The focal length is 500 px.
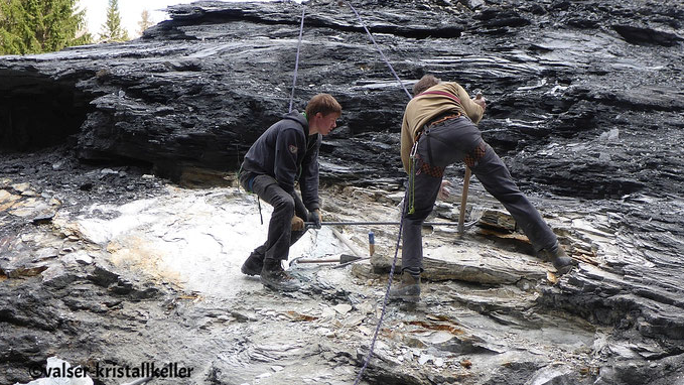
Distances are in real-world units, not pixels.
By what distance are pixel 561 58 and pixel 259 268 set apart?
18.7 feet

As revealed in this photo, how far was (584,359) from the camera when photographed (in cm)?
382

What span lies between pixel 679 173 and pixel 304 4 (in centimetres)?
726

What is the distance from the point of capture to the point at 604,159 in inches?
241

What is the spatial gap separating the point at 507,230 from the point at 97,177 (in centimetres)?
586

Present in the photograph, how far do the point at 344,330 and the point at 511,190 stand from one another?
77.1 inches

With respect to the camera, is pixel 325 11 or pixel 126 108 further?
pixel 325 11

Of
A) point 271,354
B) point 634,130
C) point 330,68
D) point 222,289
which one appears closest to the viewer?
point 271,354

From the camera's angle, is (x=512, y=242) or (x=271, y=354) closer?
(x=271, y=354)

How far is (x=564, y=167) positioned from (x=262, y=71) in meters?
4.71

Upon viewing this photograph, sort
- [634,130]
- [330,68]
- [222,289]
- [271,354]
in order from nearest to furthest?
[271,354], [222,289], [634,130], [330,68]

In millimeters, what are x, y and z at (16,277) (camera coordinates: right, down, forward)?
(-3325, 870, 5191)

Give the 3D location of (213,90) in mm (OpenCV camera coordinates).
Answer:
(-1944, -1542, 7623)

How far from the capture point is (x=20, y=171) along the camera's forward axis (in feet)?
25.7

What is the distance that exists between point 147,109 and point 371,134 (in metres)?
3.35

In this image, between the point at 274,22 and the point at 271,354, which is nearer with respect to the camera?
the point at 271,354

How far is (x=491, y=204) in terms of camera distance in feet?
20.1

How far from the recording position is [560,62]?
303 inches

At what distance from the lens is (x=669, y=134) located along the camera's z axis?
6.44 meters

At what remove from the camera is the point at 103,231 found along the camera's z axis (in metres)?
5.99

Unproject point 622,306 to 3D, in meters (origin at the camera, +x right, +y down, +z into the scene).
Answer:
(2.23, 0.91, 4.01)

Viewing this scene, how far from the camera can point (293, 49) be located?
27.4 ft

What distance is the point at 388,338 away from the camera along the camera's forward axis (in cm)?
433
